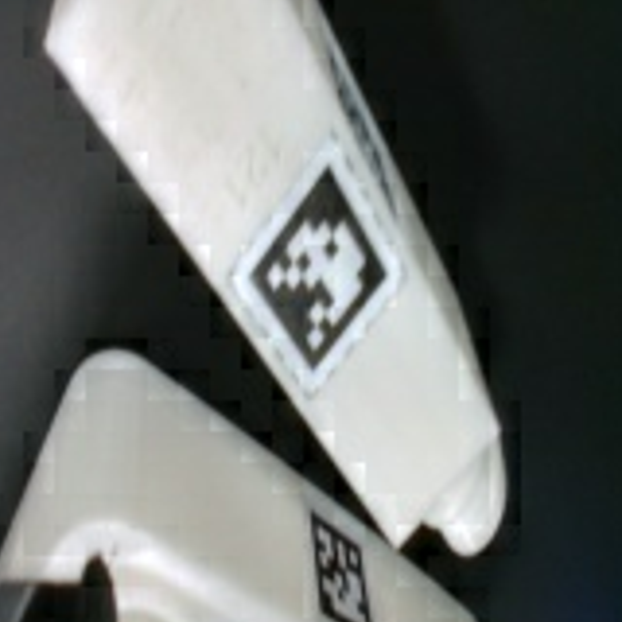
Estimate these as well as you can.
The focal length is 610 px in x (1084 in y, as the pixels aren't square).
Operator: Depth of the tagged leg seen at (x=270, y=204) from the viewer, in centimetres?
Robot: roughly 11.2 centimetres
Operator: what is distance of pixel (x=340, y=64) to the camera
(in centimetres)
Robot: roughly 12.7 centimetres
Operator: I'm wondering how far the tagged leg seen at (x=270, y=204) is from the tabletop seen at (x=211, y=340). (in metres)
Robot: roughly 0.053 metres
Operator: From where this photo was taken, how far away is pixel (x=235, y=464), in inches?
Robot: roughly 6.5 inches
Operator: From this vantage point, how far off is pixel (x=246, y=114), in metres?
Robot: roughly 0.105 metres
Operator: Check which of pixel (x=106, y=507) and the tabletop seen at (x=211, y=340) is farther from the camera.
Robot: the tabletop seen at (x=211, y=340)
